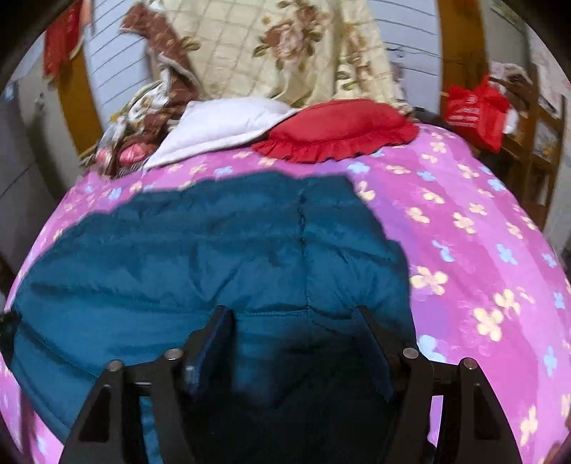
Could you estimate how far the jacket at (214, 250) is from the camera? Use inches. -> 5.3
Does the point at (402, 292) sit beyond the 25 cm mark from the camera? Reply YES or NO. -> NO
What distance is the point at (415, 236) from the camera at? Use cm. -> 23.1
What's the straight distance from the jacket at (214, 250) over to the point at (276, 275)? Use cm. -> 4.5
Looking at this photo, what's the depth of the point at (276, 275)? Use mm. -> 121
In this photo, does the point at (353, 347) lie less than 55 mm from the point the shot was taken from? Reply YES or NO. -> NO
